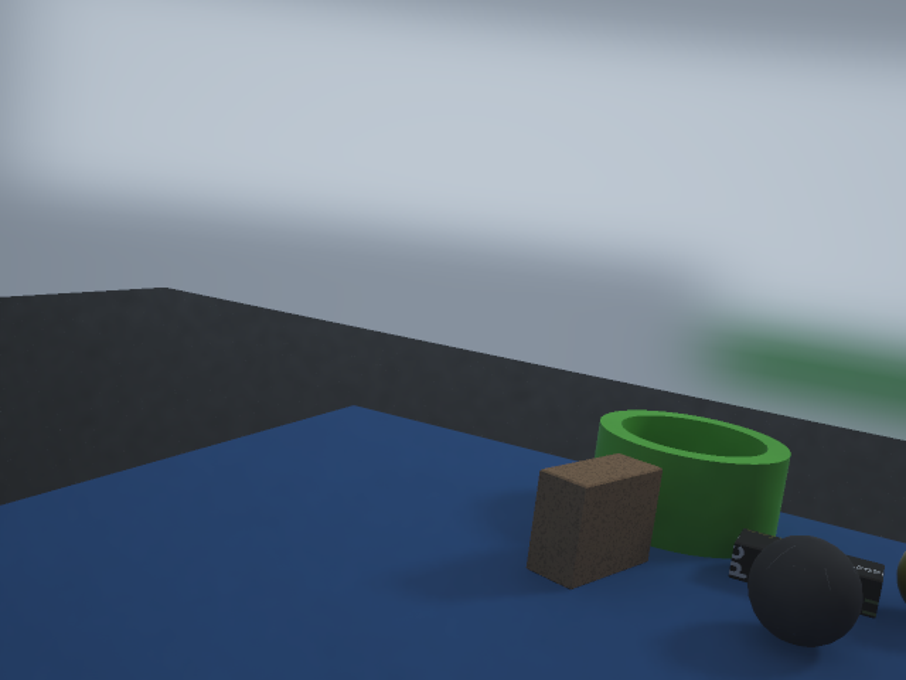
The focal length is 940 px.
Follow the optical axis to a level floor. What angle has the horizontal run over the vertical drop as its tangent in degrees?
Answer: 81
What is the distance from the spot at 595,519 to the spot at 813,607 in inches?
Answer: 3.6
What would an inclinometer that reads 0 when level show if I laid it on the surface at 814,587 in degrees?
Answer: 64
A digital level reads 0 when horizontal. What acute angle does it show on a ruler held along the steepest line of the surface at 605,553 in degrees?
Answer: 90
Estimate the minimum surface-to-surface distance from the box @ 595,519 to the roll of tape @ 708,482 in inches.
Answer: 0.7
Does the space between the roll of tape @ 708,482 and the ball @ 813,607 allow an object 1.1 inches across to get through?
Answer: Yes
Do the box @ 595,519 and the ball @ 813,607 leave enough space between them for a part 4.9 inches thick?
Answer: No
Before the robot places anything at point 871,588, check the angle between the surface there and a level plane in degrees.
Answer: 89
